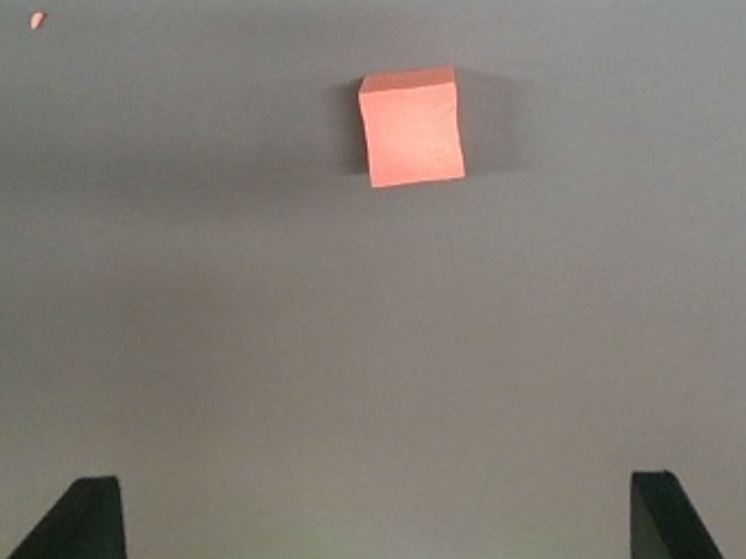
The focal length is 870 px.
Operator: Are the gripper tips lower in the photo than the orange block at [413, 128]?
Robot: yes
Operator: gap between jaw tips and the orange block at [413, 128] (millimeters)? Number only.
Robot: 387
